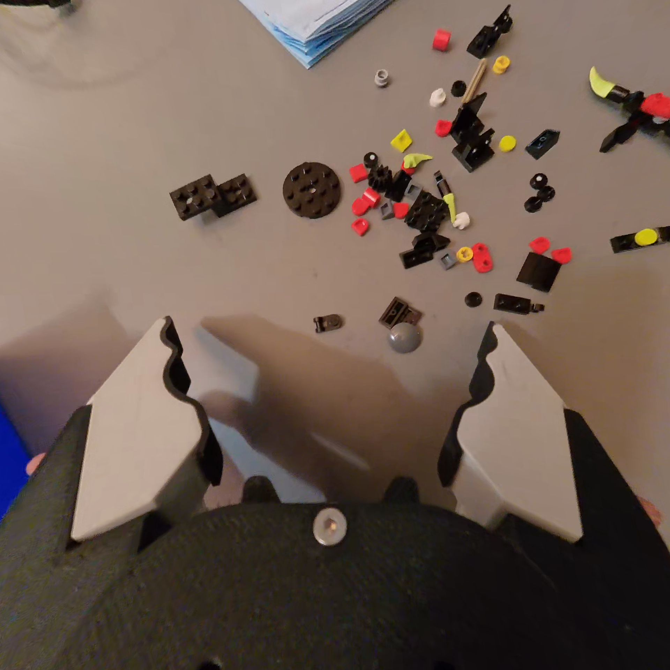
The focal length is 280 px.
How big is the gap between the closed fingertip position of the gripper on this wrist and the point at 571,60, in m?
0.196

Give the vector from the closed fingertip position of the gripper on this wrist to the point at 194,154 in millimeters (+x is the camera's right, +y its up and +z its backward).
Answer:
(-82, 91, -11)

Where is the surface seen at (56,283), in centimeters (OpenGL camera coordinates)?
(-15.7, 2.9, -15.8)

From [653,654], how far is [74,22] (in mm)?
348

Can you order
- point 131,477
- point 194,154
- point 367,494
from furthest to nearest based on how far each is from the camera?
point 194,154
point 367,494
point 131,477

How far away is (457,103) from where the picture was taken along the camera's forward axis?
0.161 m

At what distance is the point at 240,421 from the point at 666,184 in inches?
10.18

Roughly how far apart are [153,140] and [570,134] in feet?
0.780

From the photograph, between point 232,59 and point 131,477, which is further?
point 232,59

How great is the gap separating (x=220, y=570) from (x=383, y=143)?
192 millimetres

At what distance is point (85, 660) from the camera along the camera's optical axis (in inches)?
1.45

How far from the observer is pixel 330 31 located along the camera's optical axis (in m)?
0.162

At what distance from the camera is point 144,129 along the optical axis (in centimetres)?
16.7

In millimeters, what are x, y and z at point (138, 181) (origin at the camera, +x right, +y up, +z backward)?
(-114, 89, -163)

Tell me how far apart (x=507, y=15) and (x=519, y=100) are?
1.82 inches

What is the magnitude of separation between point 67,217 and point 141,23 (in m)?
0.131

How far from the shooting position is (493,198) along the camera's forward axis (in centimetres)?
15.4

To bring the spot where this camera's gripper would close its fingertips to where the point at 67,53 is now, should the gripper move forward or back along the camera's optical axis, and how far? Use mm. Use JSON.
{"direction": "forward", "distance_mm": 22}

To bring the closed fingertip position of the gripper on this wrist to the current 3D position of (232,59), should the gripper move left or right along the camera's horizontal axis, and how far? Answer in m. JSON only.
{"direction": "left", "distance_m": 0.062}

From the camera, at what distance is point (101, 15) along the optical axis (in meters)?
0.177

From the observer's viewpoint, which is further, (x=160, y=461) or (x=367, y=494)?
(x=367, y=494)

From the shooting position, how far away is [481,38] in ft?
0.519

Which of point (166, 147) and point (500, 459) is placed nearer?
point (500, 459)

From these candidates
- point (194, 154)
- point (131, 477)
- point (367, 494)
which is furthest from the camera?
point (194, 154)

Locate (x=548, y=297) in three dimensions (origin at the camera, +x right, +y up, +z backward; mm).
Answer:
(112, 19, -147)

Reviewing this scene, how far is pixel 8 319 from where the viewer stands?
6.17 inches

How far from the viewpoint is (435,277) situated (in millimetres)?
151
